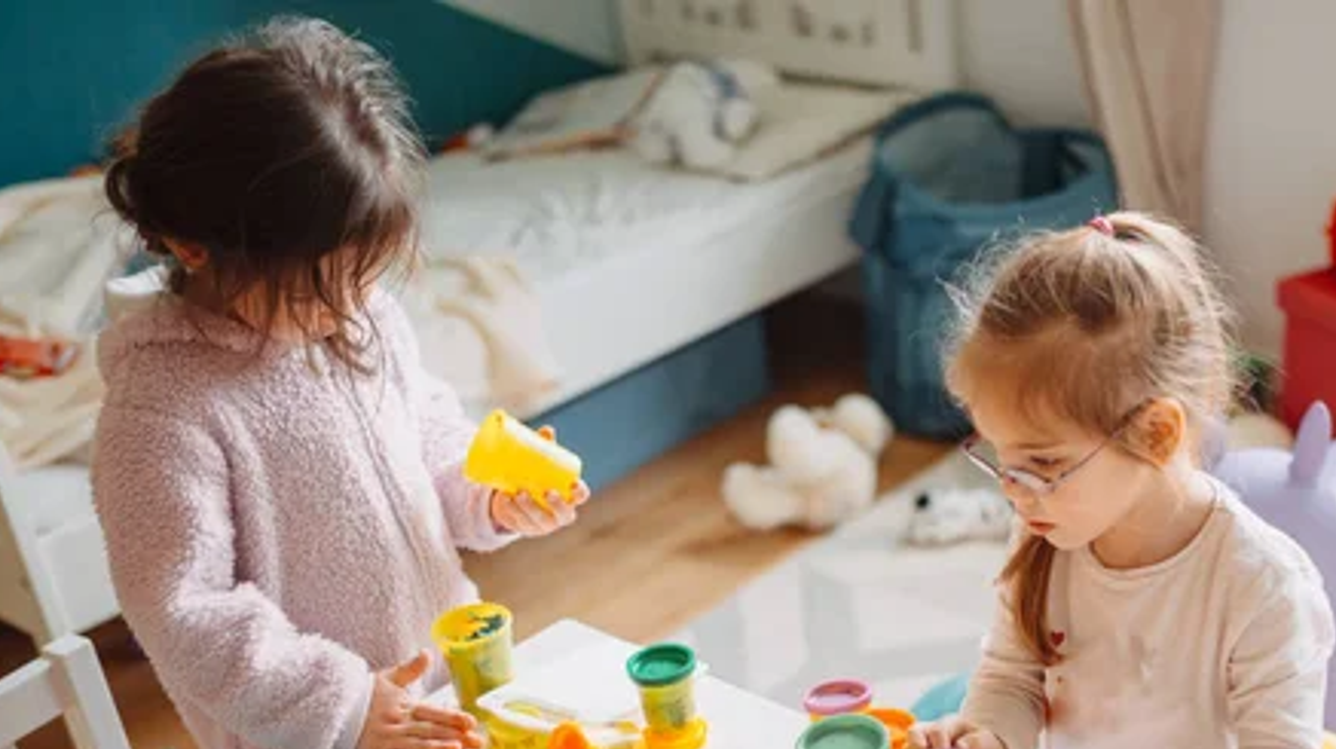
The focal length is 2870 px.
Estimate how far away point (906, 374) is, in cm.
391.0
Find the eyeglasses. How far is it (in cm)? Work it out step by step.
Location: (1031, 478)
Opposite edges: (970, 460), (1135, 417)
Size in the image = √((1135 - 970)² + (460 - 417)²) = 171 px
Real size ≈ 14.2 cm
Depth = focal length · real size / size in the image = 2870 · 14.2 / 171 = 238.3 cm
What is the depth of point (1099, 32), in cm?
373.9
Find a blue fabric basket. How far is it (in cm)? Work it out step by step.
Location: (949, 224)
Opposite edges: (872, 389), (1007, 120)
Size in the image = √((1007 - 872)² + (389 - 120)²) = 301 px
Real size ≈ 41.0 cm
Depth = focal length · real size / size in the image = 2870 · 41.0 / 301 = 390.9 cm
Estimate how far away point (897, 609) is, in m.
3.52
